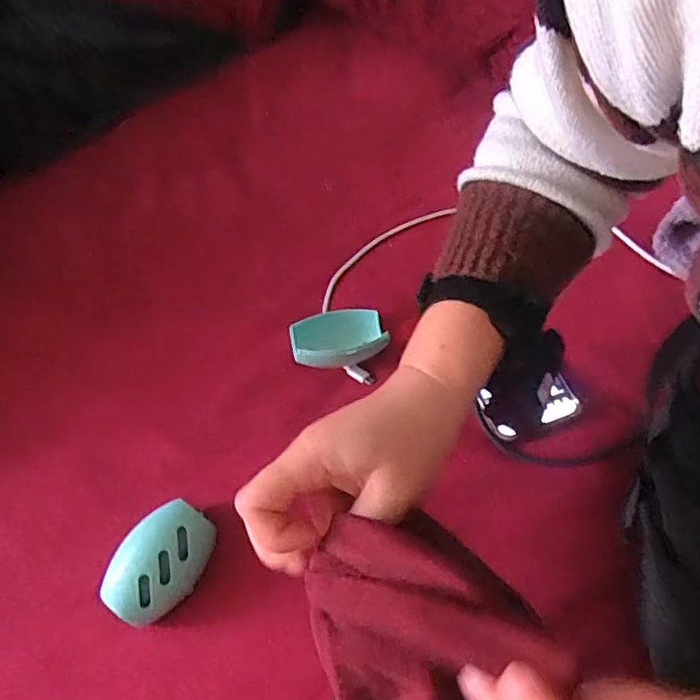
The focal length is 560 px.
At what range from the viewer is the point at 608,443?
46.7 centimetres

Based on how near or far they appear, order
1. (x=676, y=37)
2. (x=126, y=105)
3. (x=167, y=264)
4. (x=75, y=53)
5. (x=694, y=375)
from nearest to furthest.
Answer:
(x=676, y=37) → (x=694, y=375) → (x=167, y=264) → (x=75, y=53) → (x=126, y=105)

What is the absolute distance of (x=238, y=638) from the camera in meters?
0.406

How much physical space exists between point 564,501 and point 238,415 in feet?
0.955

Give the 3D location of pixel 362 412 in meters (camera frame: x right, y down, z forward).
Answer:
(0.007, 0.033, 0.296)

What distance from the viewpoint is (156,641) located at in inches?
16.39

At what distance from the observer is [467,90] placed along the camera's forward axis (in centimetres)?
73.9

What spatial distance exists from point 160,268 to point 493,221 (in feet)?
1.372

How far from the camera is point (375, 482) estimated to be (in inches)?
11.01

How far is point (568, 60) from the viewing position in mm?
262

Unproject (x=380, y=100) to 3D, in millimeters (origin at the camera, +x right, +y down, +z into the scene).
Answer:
(41, -347, 771)

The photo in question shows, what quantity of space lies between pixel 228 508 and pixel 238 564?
0.048 m

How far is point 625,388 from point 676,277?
0.112 m

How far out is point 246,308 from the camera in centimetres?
59.1

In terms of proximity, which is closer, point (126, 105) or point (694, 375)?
point (694, 375)

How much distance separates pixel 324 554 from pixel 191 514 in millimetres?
197

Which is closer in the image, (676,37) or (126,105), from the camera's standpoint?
(676,37)

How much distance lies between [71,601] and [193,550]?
113mm

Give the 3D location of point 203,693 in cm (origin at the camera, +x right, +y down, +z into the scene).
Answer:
(-10.3, 23.9, 39.3)

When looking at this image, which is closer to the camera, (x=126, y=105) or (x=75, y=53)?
(x=75, y=53)

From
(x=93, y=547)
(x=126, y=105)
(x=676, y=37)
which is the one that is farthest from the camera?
(x=126, y=105)

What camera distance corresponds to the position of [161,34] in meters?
0.755

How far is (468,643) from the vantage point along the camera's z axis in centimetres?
21.3
